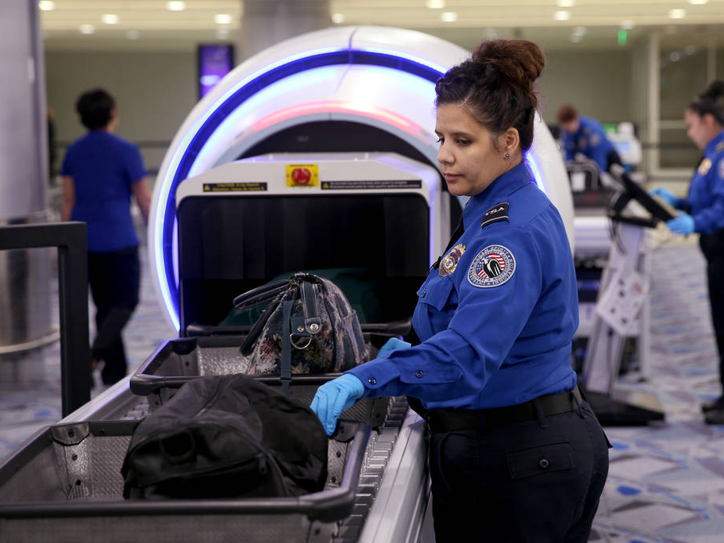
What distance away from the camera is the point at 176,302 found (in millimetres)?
2952

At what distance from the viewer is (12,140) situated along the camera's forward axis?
5.60 metres

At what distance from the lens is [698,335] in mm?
7156

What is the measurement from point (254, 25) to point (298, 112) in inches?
443

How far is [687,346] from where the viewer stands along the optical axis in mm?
6817

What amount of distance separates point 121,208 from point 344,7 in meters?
10.5

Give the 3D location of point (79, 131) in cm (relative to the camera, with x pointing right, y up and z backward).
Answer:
(-715, 355, -2481)

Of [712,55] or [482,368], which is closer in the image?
[482,368]

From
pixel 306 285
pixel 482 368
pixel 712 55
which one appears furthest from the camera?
pixel 712 55

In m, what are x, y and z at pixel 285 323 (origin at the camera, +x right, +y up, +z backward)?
(-0.15, -0.10, -1.93)

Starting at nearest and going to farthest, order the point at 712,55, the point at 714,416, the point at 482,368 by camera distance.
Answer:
1. the point at 482,368
2. the point at 714,416
3. the point at 712,55

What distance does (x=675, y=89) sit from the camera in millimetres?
23133

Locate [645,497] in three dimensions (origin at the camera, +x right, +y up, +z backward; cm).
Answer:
(117, -93, -401)

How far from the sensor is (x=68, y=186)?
559cm

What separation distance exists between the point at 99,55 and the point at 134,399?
2335 centimetres

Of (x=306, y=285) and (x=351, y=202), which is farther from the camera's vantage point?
(x=351, y=202)

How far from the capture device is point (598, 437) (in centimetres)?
188

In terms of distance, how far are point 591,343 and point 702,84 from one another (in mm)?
19929

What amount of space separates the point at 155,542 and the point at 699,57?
23.9 m

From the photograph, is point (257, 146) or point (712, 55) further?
point (712, 55)

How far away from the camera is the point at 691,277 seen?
9.79 meters

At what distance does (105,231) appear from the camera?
17.8ft

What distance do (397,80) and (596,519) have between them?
1.93 metres
